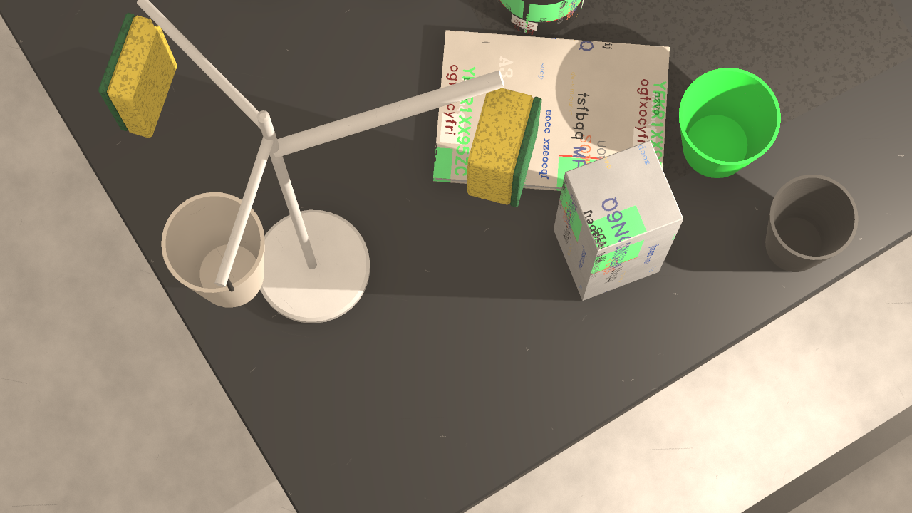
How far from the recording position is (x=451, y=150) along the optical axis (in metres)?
1.80

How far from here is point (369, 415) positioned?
69.09 inches

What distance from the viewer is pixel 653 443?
2380mm

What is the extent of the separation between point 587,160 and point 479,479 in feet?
1.02

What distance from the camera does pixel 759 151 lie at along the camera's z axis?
5.708ft

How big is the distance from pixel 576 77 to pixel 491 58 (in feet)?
0.27

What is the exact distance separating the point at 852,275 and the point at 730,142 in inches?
26.65

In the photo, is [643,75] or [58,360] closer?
[643,75]

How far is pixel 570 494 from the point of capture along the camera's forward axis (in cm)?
236.6

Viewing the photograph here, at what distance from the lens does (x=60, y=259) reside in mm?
2433

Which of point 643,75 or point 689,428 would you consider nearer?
point 643,75

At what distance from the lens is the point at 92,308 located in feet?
7.93

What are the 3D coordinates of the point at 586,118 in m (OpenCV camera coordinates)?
(0.121, -0.128, 1.804)

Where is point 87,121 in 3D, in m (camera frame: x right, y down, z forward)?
(-0.344, -0.126, 1.817)

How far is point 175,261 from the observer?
4.653 feet

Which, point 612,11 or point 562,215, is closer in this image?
point 562,215

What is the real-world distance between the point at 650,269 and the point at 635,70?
0.639ft
